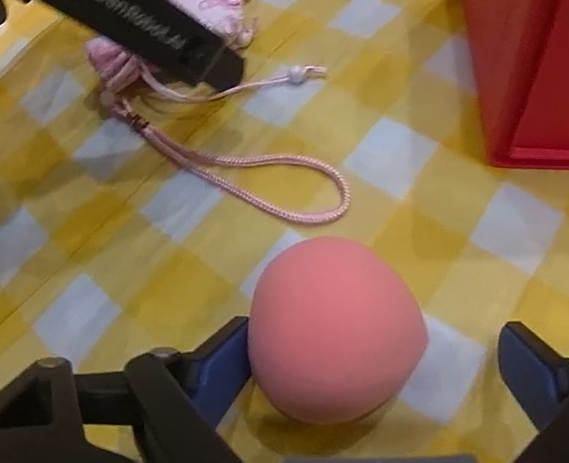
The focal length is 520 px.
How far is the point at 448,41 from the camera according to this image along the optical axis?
21.4 cm

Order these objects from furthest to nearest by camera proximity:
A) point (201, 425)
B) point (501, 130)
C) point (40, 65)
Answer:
1. point (40, 65)
2. point (501, 130)
3. point (201, 425)

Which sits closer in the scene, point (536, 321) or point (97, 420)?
point (97, 420)

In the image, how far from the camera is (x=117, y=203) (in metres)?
0.20

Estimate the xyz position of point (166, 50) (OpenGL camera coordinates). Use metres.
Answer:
(-0.039, 0.056, -0.155)

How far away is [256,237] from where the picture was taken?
17.9 cm

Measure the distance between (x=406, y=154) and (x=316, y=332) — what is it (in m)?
0.09

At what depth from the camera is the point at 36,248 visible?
0.19 meters

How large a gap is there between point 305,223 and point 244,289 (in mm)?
31

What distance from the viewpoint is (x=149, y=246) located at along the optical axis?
184mm

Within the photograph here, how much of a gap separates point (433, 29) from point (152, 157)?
13.7 centimetres

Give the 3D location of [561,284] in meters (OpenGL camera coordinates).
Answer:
(0.091, -0.019, -0.154)

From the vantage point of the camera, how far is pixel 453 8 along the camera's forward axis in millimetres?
224

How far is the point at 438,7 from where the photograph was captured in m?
0.23

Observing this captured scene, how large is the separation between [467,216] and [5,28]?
28.7 centimetres

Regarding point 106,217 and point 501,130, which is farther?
point 106,217

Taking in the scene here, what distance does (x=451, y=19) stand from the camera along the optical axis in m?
0.22

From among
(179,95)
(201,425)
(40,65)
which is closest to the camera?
(201,425)

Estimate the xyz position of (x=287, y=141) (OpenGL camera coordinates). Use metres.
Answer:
(0.001, 0.034, -0.198)

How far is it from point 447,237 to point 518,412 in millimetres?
64

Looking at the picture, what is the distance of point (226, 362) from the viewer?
0.13 meters

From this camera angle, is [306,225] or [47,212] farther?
[47,212]
